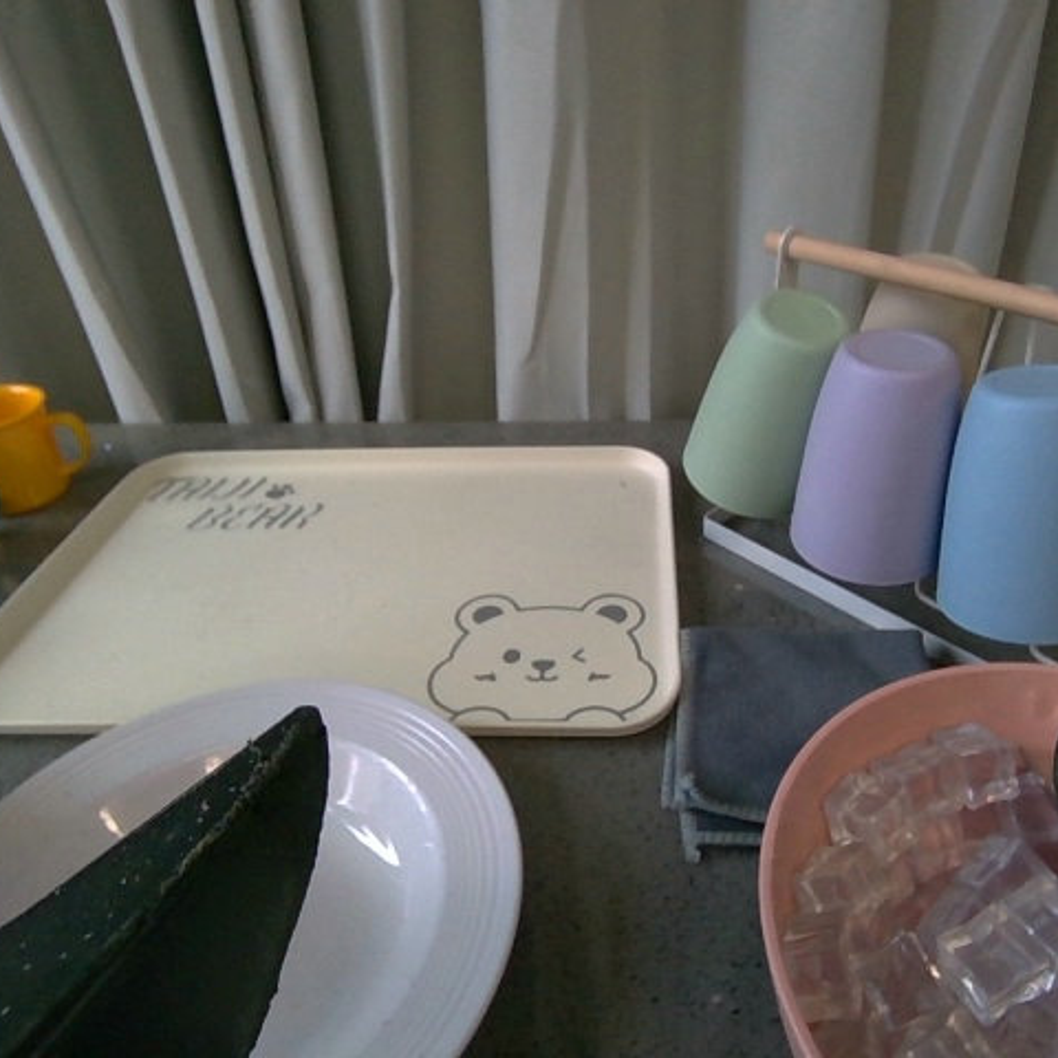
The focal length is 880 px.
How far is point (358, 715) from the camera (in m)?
0.388
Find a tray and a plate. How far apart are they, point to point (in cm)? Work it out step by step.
Tray: pixel (490, 585), depth ≈ 51.6 cm
Plate: pixel (402, 946), depth ≈ 31.8 cm
Difference across the image ≈ 12.2 cm
Depth difference = 51.6 − 31.8 = 19.8 cm
Straight-line distance = √(difference across the image² + depth difference²) = √(12.2² + 19.8²) = 23.3 cm
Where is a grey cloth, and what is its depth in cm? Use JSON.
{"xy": [759, 693], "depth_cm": 41.9}
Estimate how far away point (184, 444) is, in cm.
67.9
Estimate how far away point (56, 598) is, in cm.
51.3
